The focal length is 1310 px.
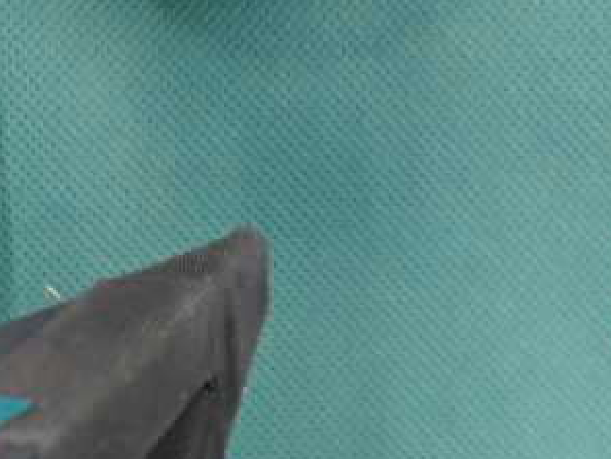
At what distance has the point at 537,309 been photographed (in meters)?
0.204

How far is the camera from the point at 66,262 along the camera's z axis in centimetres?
20.6

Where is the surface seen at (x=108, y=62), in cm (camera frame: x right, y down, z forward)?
(-3.0, -2.5, 20.2)

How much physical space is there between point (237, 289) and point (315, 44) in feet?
0.189

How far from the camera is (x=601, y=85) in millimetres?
200

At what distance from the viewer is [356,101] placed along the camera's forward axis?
0.202 m

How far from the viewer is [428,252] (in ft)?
0.669

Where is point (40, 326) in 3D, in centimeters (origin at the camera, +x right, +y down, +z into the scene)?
(-2.5, 0.9, 12.8)

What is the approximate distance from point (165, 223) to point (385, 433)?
4.8cm

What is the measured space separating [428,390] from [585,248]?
1.31 inches

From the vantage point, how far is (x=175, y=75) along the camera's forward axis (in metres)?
0.202

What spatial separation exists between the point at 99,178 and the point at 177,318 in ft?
0.243

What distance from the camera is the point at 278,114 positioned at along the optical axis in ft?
0.663

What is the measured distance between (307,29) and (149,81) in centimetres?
2.5

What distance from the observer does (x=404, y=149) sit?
20.2 centimetres

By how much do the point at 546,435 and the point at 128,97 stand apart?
8.4 cm

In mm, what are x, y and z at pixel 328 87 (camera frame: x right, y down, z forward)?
(3, -22, 202)

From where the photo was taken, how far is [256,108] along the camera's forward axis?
20.2 centimetres
